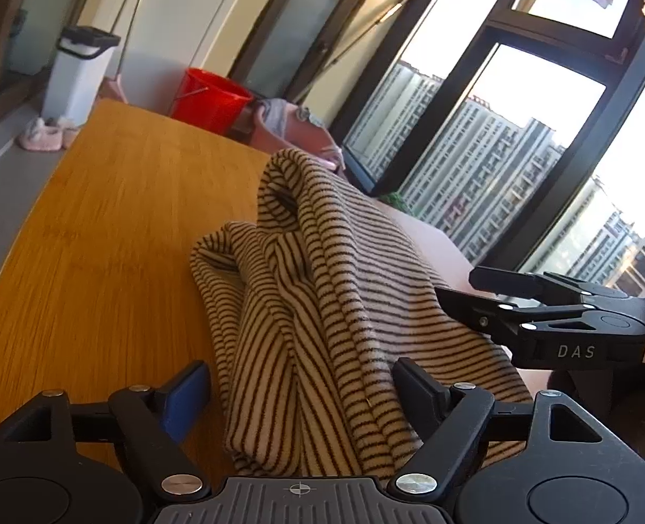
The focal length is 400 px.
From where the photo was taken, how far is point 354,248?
16.3cm

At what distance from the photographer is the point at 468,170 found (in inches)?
53.04

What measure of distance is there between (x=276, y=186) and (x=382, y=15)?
2.080 meters

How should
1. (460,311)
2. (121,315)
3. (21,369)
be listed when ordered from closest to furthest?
1. (21,369)
2. (121,315)
3. (460,311)

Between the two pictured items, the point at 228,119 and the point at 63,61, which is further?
the point at 228,119

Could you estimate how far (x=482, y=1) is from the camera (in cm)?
143.6

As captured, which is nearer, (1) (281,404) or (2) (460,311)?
(1) (281,404)

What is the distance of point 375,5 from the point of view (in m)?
1.757

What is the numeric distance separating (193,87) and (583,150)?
148.6cm

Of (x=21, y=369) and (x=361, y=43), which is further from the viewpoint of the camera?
(x=361, y=43)

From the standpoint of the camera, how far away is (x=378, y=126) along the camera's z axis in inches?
75.30

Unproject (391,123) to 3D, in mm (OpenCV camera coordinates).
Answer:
(338, -671, 1824)

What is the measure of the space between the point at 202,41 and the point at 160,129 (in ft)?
5.401

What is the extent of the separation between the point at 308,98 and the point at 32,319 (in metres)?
2.068

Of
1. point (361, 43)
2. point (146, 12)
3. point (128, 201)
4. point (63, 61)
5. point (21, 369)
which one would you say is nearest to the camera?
point (21, 369)

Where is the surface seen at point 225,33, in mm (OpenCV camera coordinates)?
(-457, -1125, 1676)

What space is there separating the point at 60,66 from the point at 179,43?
27.30 inches

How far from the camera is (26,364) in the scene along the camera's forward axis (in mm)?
115

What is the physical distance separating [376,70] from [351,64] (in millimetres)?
136

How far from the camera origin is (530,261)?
104.9cm

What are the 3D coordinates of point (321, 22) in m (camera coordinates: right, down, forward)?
(0.013, -1.244, 1.797)

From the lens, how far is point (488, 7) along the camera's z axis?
1395 mm

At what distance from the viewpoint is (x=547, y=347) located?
0.156 m
